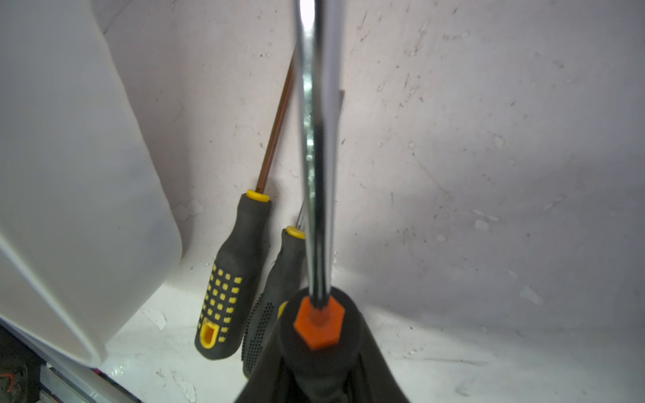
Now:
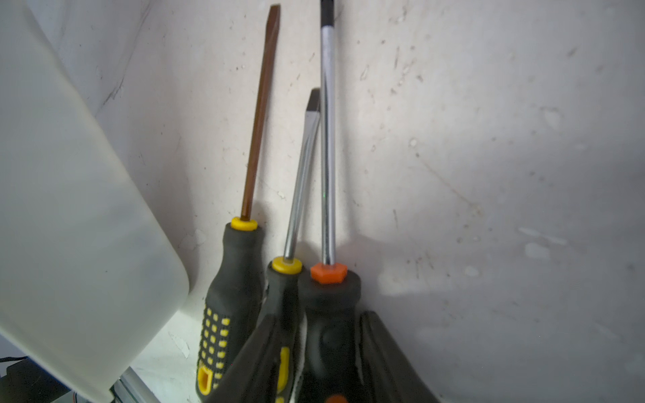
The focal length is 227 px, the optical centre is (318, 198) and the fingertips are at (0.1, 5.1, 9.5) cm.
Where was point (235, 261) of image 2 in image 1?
[249, 227]
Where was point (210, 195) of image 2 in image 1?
[214, 168]
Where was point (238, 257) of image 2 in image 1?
[253, 224]
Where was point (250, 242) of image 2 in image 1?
[264, 211]
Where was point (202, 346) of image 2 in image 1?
[208, 305]
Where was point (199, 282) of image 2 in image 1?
[192, 252]
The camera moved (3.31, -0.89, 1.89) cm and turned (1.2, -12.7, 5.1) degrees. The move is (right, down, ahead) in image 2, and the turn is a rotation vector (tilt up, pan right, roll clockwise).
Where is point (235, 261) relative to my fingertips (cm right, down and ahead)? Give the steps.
In image 1: (249, 227)
Lens distortion: small
Corrected for the turn = (249, 227) rotated by (-1.2, 12.7, -5.1) degrees = (304, 234)
Disparity in x = 304 - 235 = 69 px
Pixels from centre = 304 - 318 = -14 px
Depth = (focal length * move right - pixels from centre * move ahead) / disparity = (227 * 3.31 - (-14) * 1.89) / 69 = (751.37 - (-26.46)) / 69 = 777.83 / 69 = 11.3 cm
Right of the camera ≈ -4.2 cm
Down from the camera ≈ 2.9 cm
From the fingertips = (right, down, depth) - fingertips = (-4.2, 2.9, 11.3) - (0.1, 5.1, 9.5) = (-4.3, -2.2, 1.8) cm
Would the fingertips close on that exact spot? no
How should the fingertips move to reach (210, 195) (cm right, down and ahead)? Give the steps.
In image 1: (214, 168)
Lens distortion: small
Corrected for the turn = (214, 168) rotated by (-1.2, 12.7, -5.1) degrees = (268, 181)
Disparity in x = 268 - 210 = 58 px
Pixels from centre = 268 - 318 = -50 px
Depth = (focal length * move right - pixels from centre * move ahead) / disparity = (227 * 3.31 - (-50) * 1.89) / 58 = (751.37 - (-94.5)) / 58 = 845.87 / 58 = 14.6 cm
Right of the camera = (x - centre x) * depth / focal length = (210 - 318) * 14.6 / 227 = -6.9 cm
Down from the camera = (y - centre y) * depth / focal length = (195 - 198) * 14.6 / 227 = -0.2 cm
From the fingertips = (right, down, depth) - fingertips = (-6.9, -0.2, 14.6) - (0.1, 5.1, 9.5) = (-7.0, -5.3, 5.1) cm
Would the fingertips close on that exact spot? no
